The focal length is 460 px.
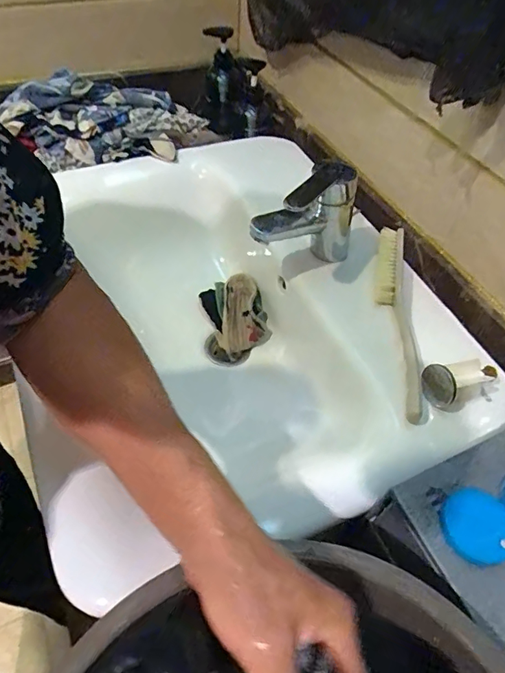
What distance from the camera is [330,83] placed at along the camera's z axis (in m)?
0.699

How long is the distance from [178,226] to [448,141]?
36.6 cm

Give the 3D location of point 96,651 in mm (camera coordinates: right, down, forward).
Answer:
(-82, 167, 242)

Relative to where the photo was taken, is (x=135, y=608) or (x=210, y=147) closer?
(x=135, y=608)

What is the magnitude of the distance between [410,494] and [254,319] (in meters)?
0.322

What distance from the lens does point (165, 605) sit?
0.838 feet

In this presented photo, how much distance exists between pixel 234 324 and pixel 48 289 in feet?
1.185

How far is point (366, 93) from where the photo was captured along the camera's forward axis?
618 mm

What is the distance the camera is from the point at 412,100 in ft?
1.694

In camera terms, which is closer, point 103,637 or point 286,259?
point 103,637

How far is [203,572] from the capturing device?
0.213m

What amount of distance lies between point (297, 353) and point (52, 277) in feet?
1.141

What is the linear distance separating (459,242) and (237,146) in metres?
0.343

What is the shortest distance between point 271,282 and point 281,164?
19.0cm

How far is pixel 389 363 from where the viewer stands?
45.9cm

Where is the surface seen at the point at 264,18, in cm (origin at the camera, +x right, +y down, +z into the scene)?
(1.8, -48.6, 70.0)

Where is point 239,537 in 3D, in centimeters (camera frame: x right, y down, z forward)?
(-0.6, 9.6, 21.8)

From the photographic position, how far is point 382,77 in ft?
1.813

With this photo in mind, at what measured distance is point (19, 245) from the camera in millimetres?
260

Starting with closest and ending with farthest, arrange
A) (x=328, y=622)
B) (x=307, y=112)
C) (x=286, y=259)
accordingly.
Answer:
(x=328, y=622) → (x=286, y=259) → (x=307, y=112)

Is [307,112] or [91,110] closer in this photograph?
[91,110]

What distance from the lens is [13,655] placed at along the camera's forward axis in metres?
0.926

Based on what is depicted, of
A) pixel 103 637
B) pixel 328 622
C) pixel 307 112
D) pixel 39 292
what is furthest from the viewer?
pixel 307 112
